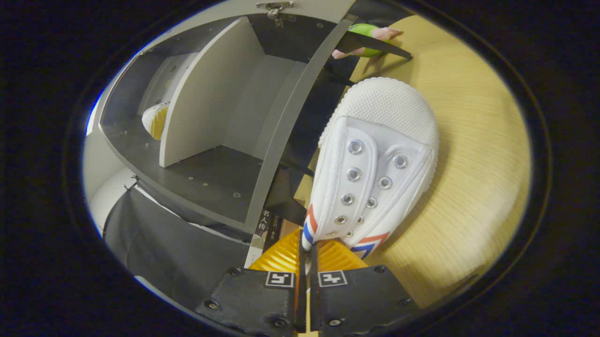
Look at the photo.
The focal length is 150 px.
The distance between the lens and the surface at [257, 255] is 30 cm.
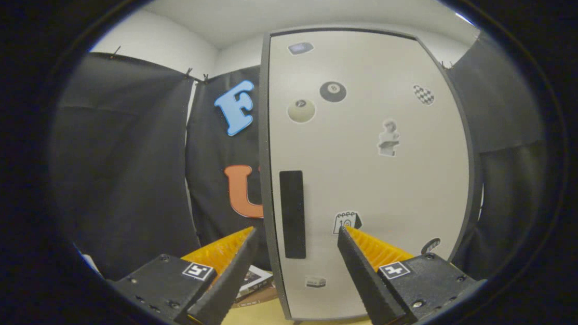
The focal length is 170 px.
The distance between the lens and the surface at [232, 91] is 100 cm.
